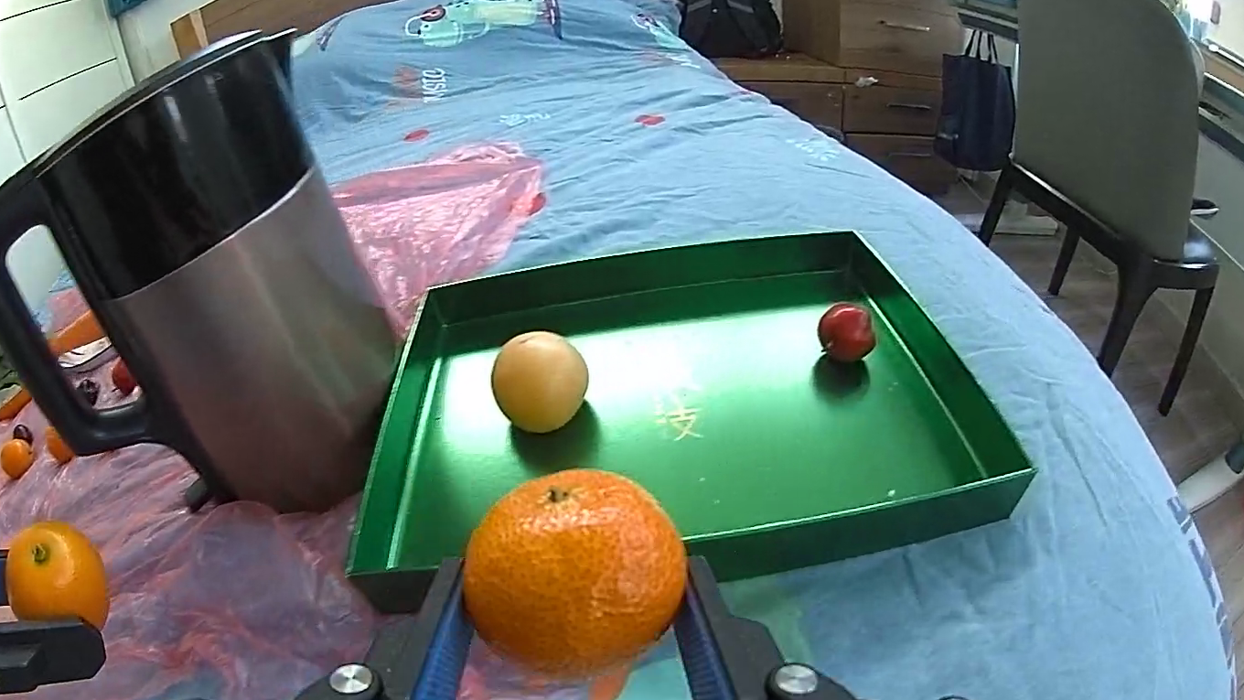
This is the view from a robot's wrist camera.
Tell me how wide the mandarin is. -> 1.6 in
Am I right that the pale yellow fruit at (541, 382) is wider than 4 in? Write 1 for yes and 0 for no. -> 0
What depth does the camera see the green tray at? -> 7.6 in
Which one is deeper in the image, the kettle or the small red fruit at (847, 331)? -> The small red fruit
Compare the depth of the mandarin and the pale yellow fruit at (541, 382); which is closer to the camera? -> The mandarin
